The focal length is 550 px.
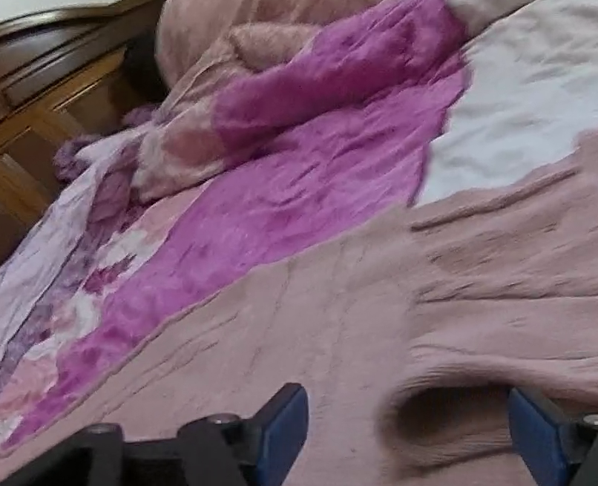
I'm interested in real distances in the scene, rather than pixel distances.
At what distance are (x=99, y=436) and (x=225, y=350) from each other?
12.43 inches

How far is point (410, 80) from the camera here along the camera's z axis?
714 millimetres

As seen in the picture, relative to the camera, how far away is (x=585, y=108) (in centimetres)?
40.8

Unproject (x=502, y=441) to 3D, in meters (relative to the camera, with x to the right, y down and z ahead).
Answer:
(0.080, 0.080, 0.200)

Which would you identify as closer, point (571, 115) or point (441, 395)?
point (441, 395)

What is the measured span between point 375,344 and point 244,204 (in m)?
0.401

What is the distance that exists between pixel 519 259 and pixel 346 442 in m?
0.151

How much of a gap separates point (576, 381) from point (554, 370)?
0.45 inches

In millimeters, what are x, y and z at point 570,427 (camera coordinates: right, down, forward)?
(48, 34, 87)

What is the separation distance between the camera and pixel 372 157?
589 mm

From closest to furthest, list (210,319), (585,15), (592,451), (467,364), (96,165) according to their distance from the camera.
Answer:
(592,451)
(467,364)
(210,319)
(585,15)
(96,165)

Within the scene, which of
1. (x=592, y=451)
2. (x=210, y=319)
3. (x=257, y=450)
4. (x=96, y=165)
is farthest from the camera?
(x=96, y=165)

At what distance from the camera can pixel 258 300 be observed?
1.426 feet

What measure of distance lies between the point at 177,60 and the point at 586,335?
1.413 meters

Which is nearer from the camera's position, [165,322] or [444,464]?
[444,464]

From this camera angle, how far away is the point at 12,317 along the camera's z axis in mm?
762

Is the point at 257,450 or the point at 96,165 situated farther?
the point at 96,165

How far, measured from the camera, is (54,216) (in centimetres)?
92.6

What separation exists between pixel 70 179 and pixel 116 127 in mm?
310

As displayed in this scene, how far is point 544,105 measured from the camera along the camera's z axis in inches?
17.72

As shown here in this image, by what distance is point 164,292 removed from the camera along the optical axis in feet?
1.823

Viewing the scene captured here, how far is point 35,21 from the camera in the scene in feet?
5.101

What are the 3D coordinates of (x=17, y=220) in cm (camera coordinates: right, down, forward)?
(-70.9, -5.9, 125.1)
